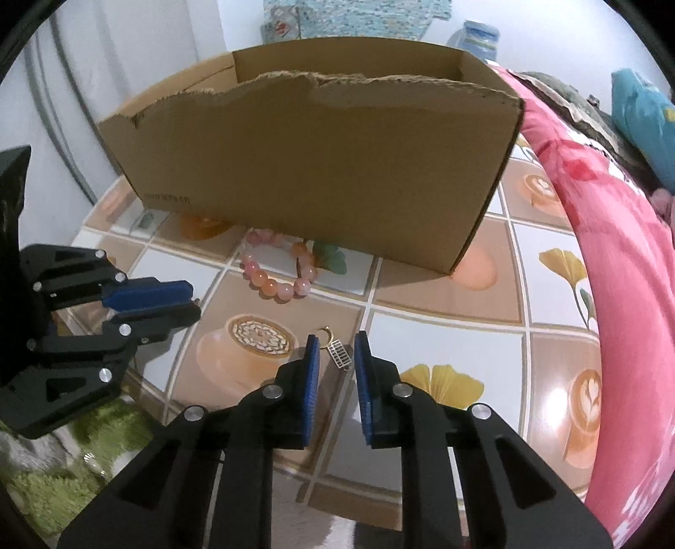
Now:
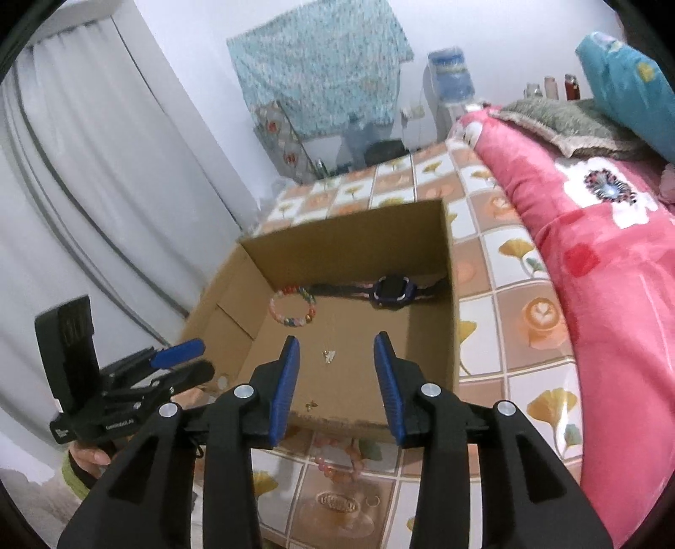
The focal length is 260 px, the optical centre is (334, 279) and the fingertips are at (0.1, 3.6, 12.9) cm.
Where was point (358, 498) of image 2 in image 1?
[298, 332]
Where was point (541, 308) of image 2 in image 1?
[541, 183]
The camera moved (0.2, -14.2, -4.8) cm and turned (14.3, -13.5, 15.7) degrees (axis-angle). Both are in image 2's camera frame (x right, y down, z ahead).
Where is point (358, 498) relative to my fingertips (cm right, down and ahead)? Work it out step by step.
Same point in image 1: (298, 332)
Lens distortion: too large to triangulate
Depth by eye ≈ 17.6 cm
Right of the camera ≈ 2.3 cm
Down from the camera ≈ 20.4 cm
Offset = (right, down, depth) - fingertips = (2.3, 20.4, 17.6) - (0.1, 3.6, 12.9) = (2.2, 16.8, 4.7) cm
Is that point where the fingertips would close? no
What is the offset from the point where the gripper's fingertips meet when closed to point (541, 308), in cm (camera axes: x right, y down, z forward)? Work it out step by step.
Same point in image 1: (541, 183)
Lens distortion: too large to triangulate
Depth by eye ≈ 20.7 cm
Right of the camera ≈ 21.6 cm
Down from the camera ≈ 3.1 cm
Offset = (right, down, depth) - fingertips = (21.6, 3.1, 20.7) - (0.1, 3.6, 12.9) = (21.5, -0.5, 7.8) cm
Is that point where the fingertips would close? no
